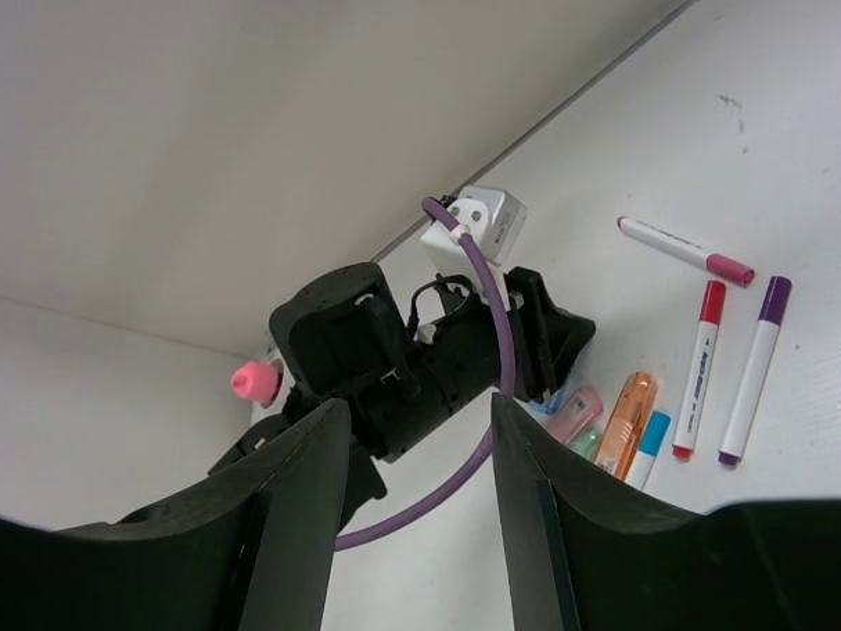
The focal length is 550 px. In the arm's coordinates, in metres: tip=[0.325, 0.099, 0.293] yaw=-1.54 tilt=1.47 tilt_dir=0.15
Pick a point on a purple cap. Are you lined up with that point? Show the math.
Purple cap: pixel (775, 300)
Going straight down, the gripper lands at: (801, 532)
Gap right in the image ≈ 0.032 m, ignoring height (the point only appears left of the landing spot because of the viewpoint)
Gap up in the image ≈ 0.133 m
Image right, in the arm's axes = (cos(yaw), sin(yaw)) = (cos(-1.54), sin(-1.54)) = (0.031, -1.000)
Image up, in the arm's axes = (-sin(yaw), cos(yaw)) = (1.000, 0.031)
Move = gap right × image right + gap up × image up = 0.032 × (0.031, -1.000) + 0.133 × (1.000, 0.031) = (0.134, -0.028) m
New position = tip + move = (0.325, 0.099) + (0.134, -0.028) = (0.459, 0.071) m
Length of the move = √(0.134² + (-0.028)²) = 0.137 m
Lined up (within 0.02 m)? 0.137 ≥ 0.02, so no
